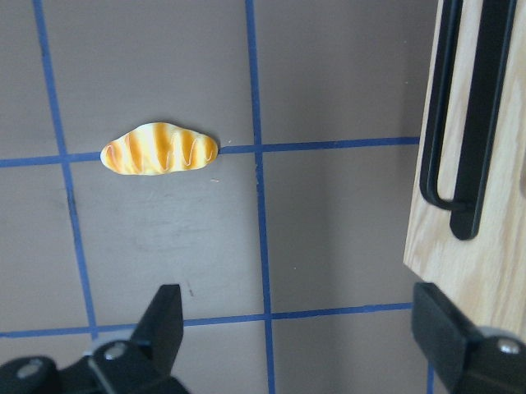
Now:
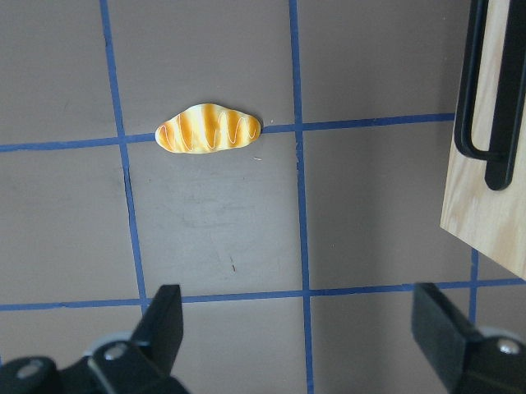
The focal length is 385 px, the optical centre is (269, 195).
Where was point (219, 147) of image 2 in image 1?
[173, 169]
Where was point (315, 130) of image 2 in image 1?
[275, 151]
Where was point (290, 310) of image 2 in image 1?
[251, 334]
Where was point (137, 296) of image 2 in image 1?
[86, 324]
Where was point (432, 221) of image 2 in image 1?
[392, 243]
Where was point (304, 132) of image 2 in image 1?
[264, 153]
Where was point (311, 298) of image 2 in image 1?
[273, 321]
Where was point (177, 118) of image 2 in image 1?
[126, 138]
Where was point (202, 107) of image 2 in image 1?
[153, 126]
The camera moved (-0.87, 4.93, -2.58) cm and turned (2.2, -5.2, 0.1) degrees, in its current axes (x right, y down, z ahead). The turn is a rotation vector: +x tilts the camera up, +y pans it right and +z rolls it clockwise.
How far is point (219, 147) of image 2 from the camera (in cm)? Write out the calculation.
Same point in image 1: (173, 169)
Lens distortion: small
Corrected for the turn = (173, 169) rotated by (-2.2, 5.2, -0.1) degrees = (210, 184)
Shift in y = 184 - 147 = 37 px
Pixels from centre = 184 - 195 = -11 px
Depth = (focal length * move down - pixels from centre * move ahead) / shift = (385 * 4.93 - (-11) * (-2.58)) / 37 = (1898.05 - 28.38) / 37 = 1869.67 / 37 = 50.5 cm
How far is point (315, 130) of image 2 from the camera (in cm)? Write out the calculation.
Same point in image 1: (275, 151)
Lens distortion: small
Corrected for the turn = (275, 151) rotated by (-2.2, 5.2, -0.1) degrees = (310, 166)
Shift in y = 166 - 130 = 36 px
Pixels from centre = 166 - 195 = -29 px
Depth = (focal length * move down - pixels from centre * move ahead) / shift = (385 * 4.93 - (-29) * (-2.58)) / 36 = (1898.05 - 74.82) / 36 = 1823.23 / 36 = 50.6 cm
